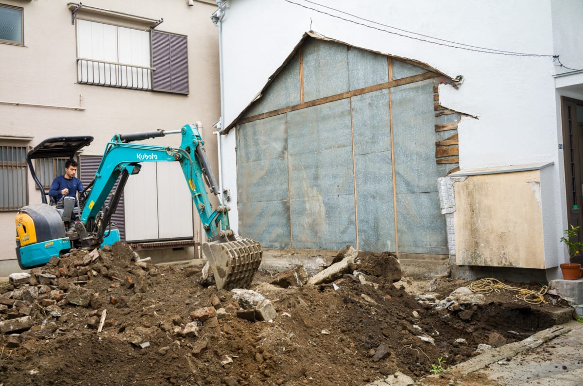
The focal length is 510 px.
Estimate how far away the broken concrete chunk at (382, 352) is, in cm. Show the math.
Edges: (388, 346), (373, 361)
Physical size ≈ 22.2 cm
Size in the image = √((388 - 373)² + (361 - 346)²) = 21 px
Distance = focal length × physical size / size in the image = 510 × 22.2 / 21 = 539.1 cm
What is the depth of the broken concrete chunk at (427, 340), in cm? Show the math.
Edges: (416, 336), (435, 344)
Physical size ≈ 23.5 cm
Size in the image = √((435 - 416)² + (344 - 336)²) = 21 px
Distance = focal length × physical size / size in the image = 510 × 23.5 / 21 = 570.7 cm
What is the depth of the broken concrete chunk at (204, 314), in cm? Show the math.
Edges: (191, 318), (214, 308)
Physical size ≈ 28.2 cm
Size in the image = √((214 - 191)² + (318 - 308)²) = 25 px
Distance = focal length × physical size / size in the image = 510 × 28.2 / 25 = 575.3 cm
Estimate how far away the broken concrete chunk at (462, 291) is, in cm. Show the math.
Edges: (451, 293), (473, 293)
Physical size ≈ 33.5 cm
Size in the image = 473 - 451 = 22 px
Distance = focal length × physical size / size in the image = 510 × 33.5 / 22 = 776.6 cm
